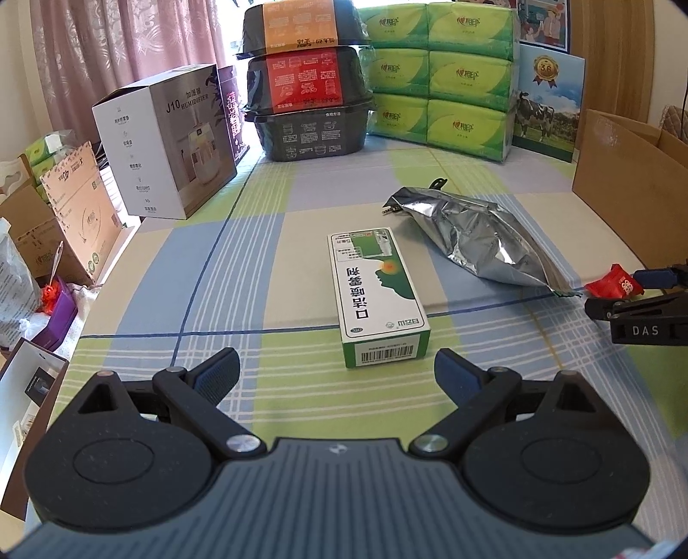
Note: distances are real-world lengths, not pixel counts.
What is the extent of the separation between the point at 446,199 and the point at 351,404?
18.5cm

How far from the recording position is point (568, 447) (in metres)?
0.048

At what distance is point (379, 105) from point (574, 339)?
0.479m

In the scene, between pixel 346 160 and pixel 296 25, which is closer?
pixel 296 25

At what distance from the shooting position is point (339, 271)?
237 millimetres

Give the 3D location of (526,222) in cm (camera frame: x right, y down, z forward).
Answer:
(21.6, -5.9, 32.1)

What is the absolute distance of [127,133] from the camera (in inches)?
12.08

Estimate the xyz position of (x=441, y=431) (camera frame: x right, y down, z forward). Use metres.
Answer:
(0.023, 0.035, 0.063)

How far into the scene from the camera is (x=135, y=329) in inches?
9.67

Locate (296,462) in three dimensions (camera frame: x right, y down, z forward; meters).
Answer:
(-0.008, 0.037, 0.054)

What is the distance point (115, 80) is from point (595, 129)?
1633 millimetres

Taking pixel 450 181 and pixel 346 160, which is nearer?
pixel 450 181

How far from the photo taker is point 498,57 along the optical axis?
1.109 ft

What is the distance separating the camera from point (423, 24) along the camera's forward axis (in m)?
0.368

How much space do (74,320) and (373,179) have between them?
2.723 feet

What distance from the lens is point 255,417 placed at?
18.5 centimetres

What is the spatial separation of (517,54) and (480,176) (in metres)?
0.221

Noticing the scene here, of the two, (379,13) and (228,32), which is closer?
(379,13)

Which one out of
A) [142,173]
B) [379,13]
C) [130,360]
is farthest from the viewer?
[379,13]

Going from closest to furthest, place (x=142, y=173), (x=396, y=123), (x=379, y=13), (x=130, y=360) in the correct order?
(x=130, y=360)
(x=142, y=173)
(x=379, y=13)
(x=396, y=123)

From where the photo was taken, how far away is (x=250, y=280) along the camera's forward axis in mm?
285

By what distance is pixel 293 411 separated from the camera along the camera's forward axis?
18.8 cm

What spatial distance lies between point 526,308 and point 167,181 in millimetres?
409
